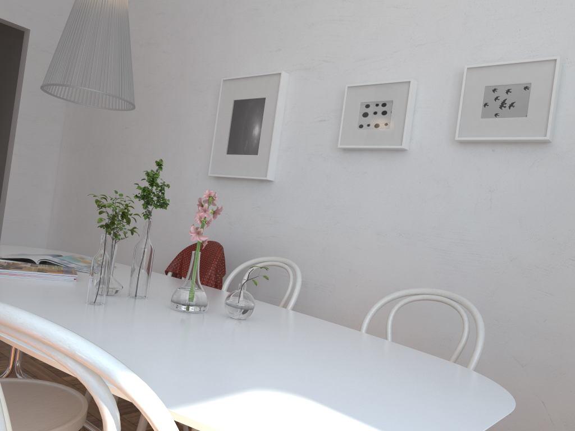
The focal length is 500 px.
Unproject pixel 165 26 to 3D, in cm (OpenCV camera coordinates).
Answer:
(-76, -123, 311)

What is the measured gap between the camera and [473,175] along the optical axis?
1801 millimetres

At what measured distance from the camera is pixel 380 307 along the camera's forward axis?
1.58 metres

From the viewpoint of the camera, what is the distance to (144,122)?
10.4 feet

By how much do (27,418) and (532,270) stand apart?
5.02 ft

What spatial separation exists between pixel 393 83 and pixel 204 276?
3.70 ft

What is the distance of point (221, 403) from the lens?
29.0 inches

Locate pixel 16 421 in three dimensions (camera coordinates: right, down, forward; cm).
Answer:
(-63, 46, 115)

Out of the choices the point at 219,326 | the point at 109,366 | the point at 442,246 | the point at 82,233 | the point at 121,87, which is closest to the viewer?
the point at 109,366

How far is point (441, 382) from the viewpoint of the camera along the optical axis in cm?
102

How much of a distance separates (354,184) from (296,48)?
772mm

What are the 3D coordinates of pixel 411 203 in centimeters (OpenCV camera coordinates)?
(49, -8, 194)

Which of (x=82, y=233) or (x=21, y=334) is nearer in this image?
(x=21, y=334)

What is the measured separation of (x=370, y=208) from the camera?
2059mm

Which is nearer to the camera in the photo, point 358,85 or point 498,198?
point 498,198

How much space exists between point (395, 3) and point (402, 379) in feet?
5.40

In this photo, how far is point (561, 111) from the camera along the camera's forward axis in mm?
1635

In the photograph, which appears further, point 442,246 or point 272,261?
point 272,261

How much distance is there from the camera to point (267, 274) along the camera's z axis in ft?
7.82

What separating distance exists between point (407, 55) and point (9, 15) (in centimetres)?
295

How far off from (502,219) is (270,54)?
4.64ft

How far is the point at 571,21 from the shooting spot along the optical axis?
1640mm

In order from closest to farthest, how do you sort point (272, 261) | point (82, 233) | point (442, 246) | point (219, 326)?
point (219, 326), point (442, 246), point (272, 261), point (82, 233)
